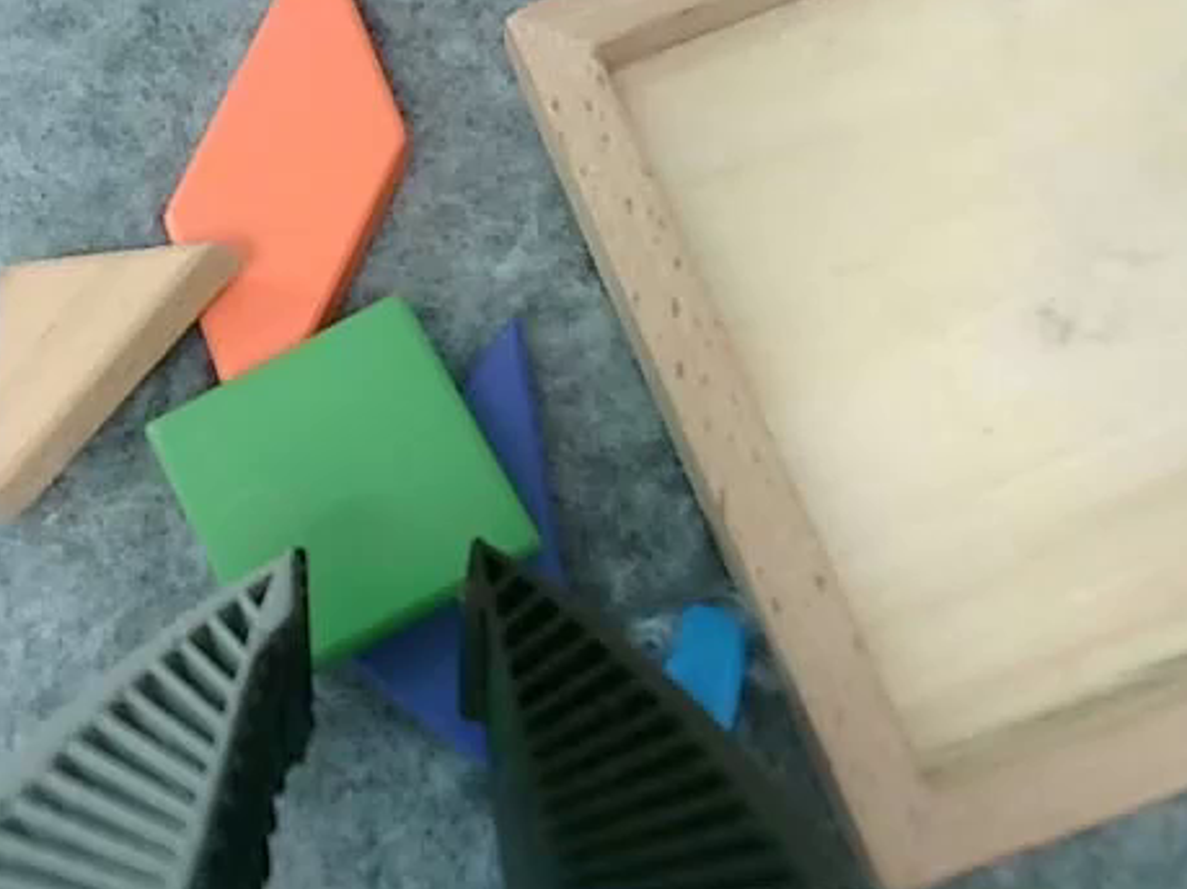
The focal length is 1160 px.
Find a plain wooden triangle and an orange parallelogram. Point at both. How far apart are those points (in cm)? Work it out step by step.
Plain wooden triangle: at (86, 352), depth ≈ 15.3 cm
Orange parallelogram: at (298, 156), depth ≈ 15.7 cm
Difference in the image plane ≈ 3.8 cm
Depth difference = 15.7 − 15.3 = 0.4 cm
Distance = √(difference in the image plane² + depth difference²) = √(3.8² + 0.4²) = 3.8 cm
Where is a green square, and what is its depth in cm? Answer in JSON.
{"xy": [337, 466], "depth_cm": 13.7}
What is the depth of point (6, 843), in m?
0.08
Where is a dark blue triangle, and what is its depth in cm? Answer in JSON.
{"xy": [505, 404], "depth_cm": 14.7}
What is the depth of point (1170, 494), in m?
0.15
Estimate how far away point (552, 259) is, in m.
0.16
